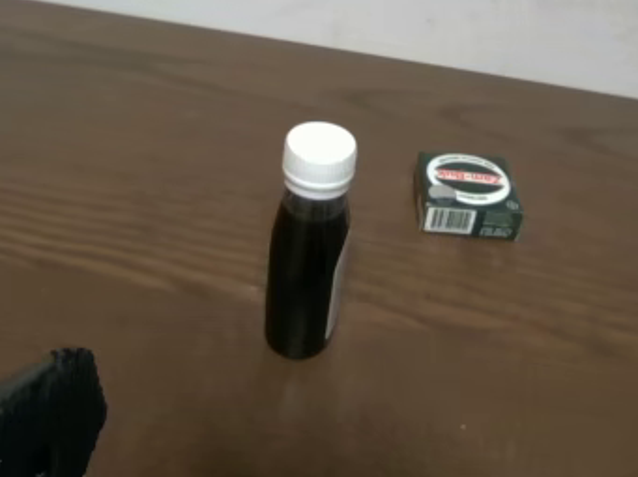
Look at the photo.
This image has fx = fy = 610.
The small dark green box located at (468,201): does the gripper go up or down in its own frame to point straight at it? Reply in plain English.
For pointing at the small dark green box located at (468,201), the required vertical shift in the tool frame is down.

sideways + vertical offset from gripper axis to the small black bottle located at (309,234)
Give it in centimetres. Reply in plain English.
The alignment correction needed for the small black bottle located at (309,234) in the gripper frame is 2.7 cm left and 6.9 cm down.

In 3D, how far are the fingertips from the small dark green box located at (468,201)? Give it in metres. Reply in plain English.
From the fingertips, the distance to the small dark green box located at (468,201) comes to 0.291 m.

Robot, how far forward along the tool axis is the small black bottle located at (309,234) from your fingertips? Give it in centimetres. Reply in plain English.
Depth-wise, along the approach, the small black bottle located at (309,234) lies in front of the fingers by 14.7 cm.

